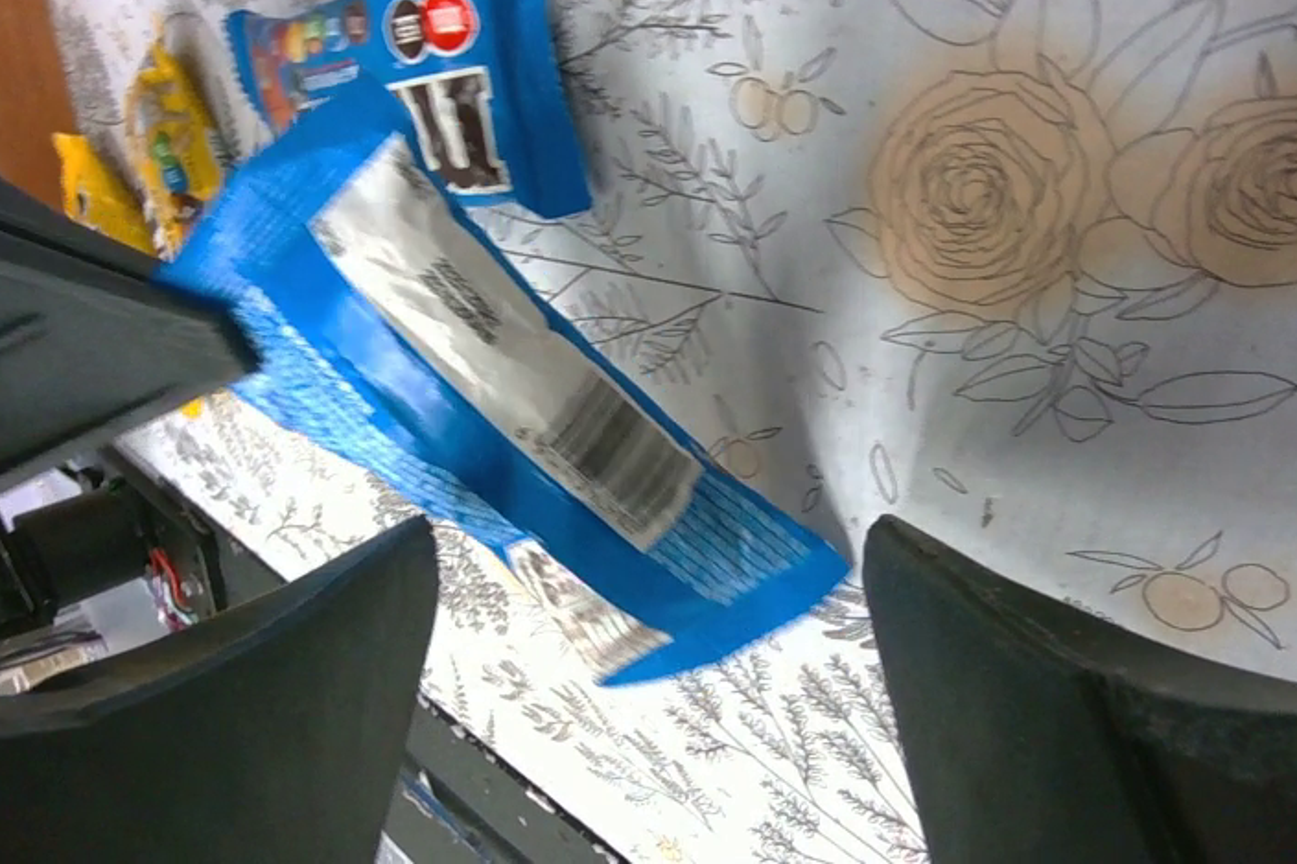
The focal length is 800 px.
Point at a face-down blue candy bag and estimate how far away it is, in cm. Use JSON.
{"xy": [432, 374], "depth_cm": 13.7}
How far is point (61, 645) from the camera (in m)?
0.68
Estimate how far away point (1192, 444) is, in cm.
12.6
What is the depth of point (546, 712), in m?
0.28
